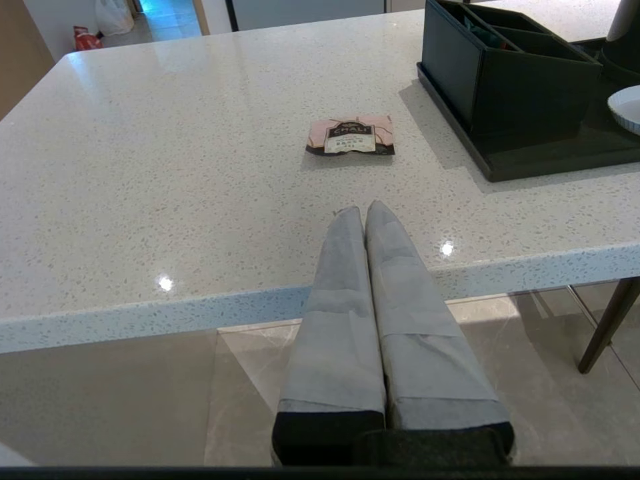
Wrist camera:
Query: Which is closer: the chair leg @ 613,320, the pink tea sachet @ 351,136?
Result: I'd say the pink tea sachet.
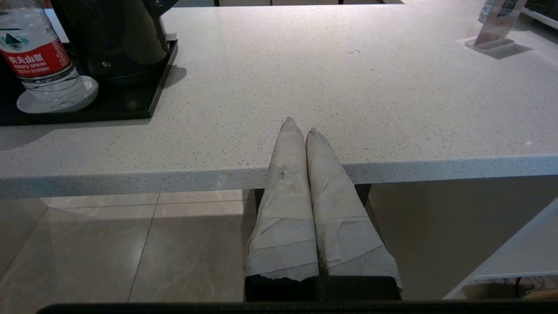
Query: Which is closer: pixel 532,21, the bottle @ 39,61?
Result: I'd say the bottle @ 39,61.
